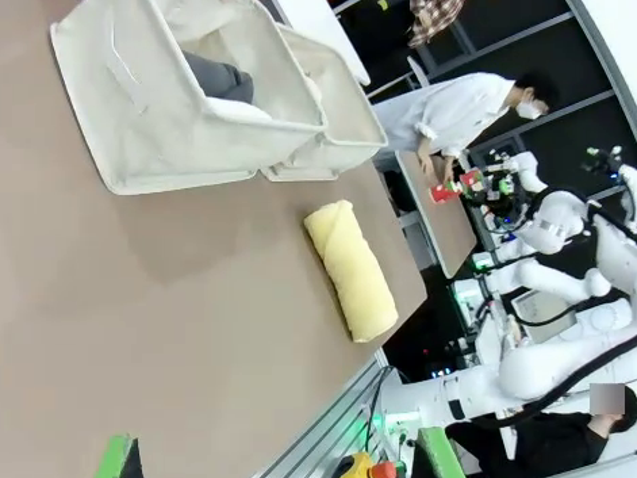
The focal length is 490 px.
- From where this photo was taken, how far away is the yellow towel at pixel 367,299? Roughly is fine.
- ~72 centimeters
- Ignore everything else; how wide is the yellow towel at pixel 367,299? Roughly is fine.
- ~7 centimeters
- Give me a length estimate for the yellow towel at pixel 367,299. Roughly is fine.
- ~21 centimeters
